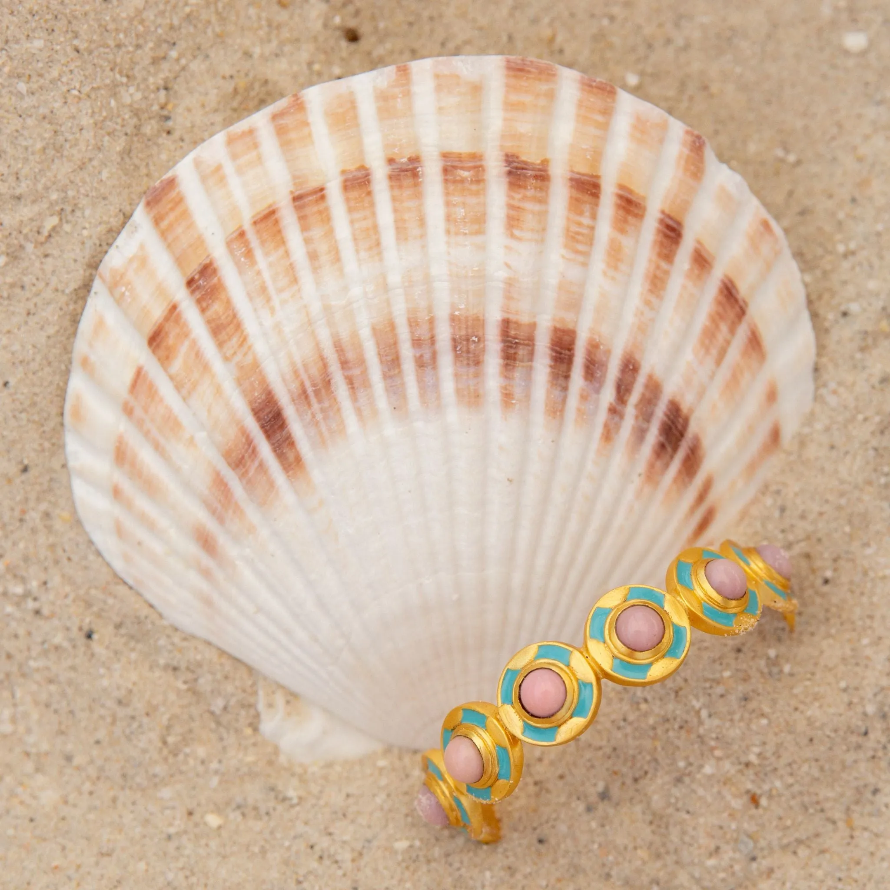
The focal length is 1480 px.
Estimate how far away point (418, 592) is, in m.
0.083
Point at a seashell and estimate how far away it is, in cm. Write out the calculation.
Location: (428, 377)
Edge pixels: (86, 527), (775, 228)
Apparent size = sqrt((775 - 86)^2 + (527 - 228)^2) = 751 px
Physical size: about 4.2 cm
Depth = focal length * physical size / apparent size = 1480 * 4.2 / 751 = 8.3 cm
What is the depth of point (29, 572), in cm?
8.7
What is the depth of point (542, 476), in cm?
8.2
